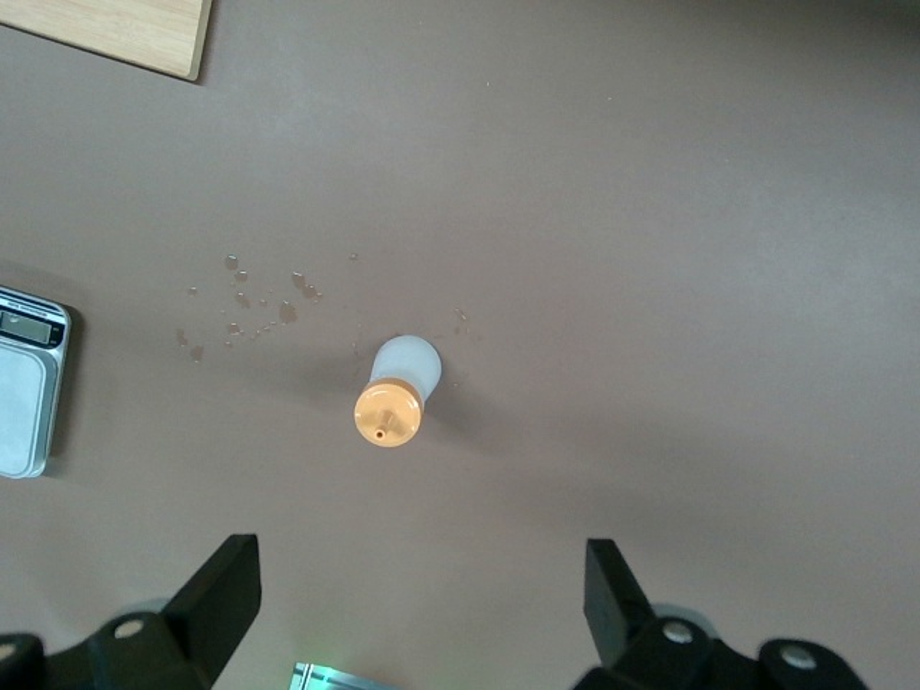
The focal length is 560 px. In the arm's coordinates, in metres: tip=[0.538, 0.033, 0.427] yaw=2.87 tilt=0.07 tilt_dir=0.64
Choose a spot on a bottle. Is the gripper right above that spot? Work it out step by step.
Bottle: pixel (407, 362)
Spot straight below the gripper: (466, 334)
Offset right in the image: about -0.052 m
Offset up in the image: about -0.014 m
Image right, in the arm's axes = (cos(yaw), sin(yaw)) = (cos(2.87), sin(2.87)) = (-0.963, 0.268)
Image up, in the arm's axes = (-sin(yaw), cos(yaw)) = (-0.268, -0.963)
Move = offset right * image right + offset up * image up = -0.052 * (-0.963, 0.268) + (-0.014) * (-0.268, -0.963) = (0.054, 0.000) m
Goal = tip + move = (0.538, 0.033) + (0.054, 0.000) = (0.592, 0.033) m
Distance to move = sqrt(0.054^2 + 0.000^2) = 0.054 m
Lined up (within 0.02 m)? 0.054 >= 0.02, so no
